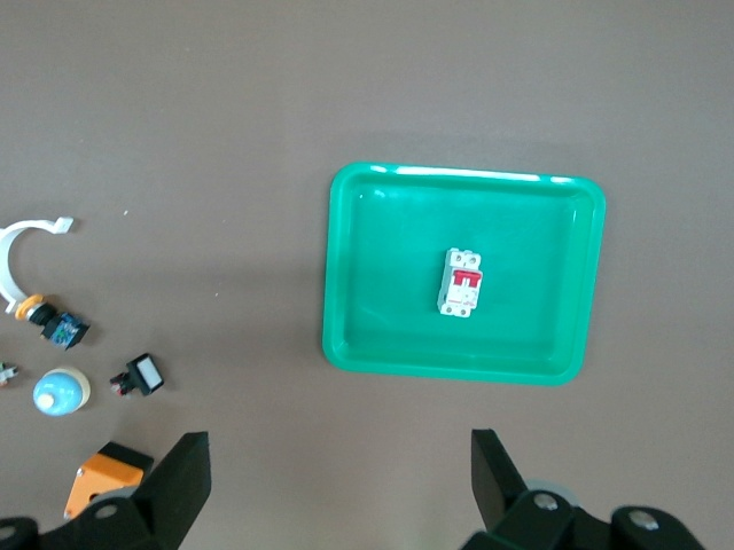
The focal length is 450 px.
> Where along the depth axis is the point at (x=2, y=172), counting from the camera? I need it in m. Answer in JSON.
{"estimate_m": 0.571}
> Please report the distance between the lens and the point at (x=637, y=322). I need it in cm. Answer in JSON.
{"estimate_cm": 57.4}
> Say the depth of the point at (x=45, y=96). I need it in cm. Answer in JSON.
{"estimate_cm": 55.5}
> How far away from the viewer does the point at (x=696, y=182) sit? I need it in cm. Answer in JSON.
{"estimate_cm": 54.5}
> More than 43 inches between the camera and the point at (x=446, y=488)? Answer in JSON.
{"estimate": false}
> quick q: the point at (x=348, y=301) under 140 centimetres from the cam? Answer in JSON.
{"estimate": true}
